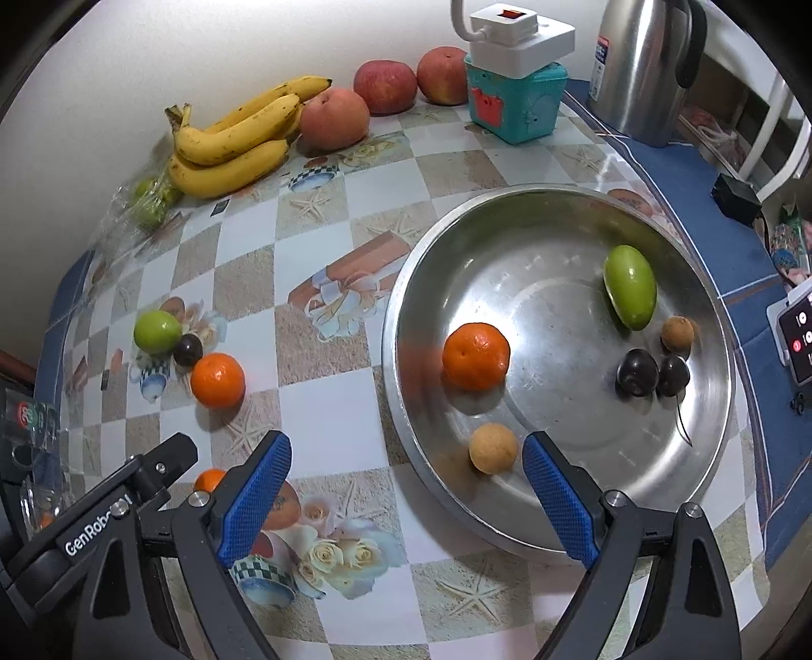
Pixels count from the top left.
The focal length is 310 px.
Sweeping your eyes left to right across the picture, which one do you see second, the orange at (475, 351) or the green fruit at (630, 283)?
the green fruit
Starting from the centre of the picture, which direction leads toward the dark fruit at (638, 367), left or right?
right
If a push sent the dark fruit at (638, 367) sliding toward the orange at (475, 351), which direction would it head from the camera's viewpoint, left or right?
left
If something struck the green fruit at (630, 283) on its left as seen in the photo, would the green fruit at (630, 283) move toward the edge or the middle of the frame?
the edge
